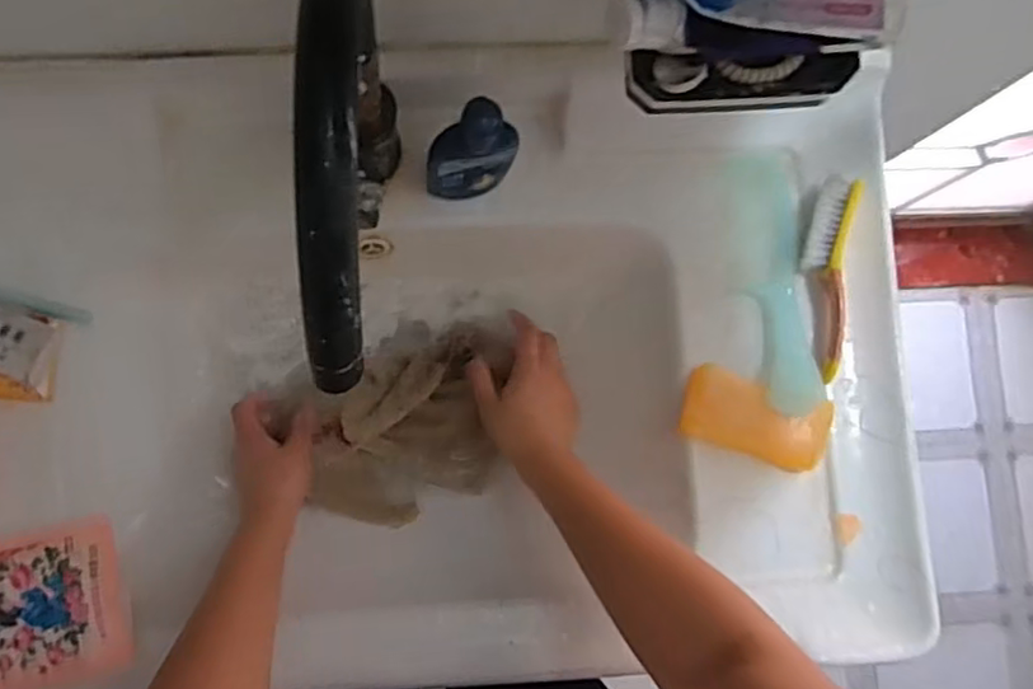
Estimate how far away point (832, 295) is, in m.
0.554
